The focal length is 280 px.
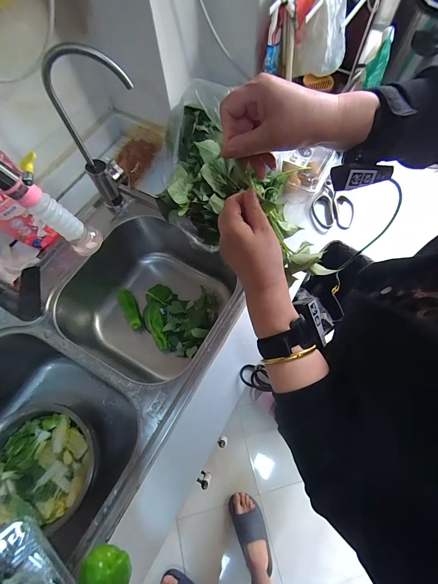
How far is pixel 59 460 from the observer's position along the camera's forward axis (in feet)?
1.823

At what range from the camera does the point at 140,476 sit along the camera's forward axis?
43.2cm

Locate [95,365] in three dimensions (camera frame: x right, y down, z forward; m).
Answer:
(-0.230, 0.138, 0.515)

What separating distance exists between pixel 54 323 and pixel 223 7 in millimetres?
746

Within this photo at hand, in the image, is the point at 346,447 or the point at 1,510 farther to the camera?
the point at 1,510

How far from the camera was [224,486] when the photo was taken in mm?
1142

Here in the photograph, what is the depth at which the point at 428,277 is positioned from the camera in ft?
0.811

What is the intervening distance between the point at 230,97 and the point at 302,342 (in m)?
0.268

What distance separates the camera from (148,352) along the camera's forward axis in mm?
681

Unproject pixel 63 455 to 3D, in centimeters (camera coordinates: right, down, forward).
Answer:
(-31.9, 33.8, 56.1)

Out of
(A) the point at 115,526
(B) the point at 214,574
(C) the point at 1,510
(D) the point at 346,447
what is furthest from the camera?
(B) the point at 214,574

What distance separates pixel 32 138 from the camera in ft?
1.854

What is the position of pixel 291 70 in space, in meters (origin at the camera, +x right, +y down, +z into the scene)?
(0.161, -0.483, 0.625)

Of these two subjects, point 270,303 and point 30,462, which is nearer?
point 270,303

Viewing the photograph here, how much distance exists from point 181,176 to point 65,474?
0.632 meters

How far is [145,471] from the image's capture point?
43.4 centimetres

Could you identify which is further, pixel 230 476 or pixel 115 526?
pixel 230 476

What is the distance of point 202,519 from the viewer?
1086 mm

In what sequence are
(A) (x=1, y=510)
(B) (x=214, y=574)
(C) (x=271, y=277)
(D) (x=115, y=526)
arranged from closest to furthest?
1. (C) (x=271, y=277)
2. (D) (x=115, y=526)
3. (A) (x=1, y=510)
4. (B) (x=214, y=574)

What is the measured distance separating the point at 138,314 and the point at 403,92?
628mm

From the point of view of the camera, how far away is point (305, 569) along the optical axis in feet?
3.420

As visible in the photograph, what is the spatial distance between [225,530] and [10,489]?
3.023 feet

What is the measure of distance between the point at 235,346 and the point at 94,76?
64.7 cm
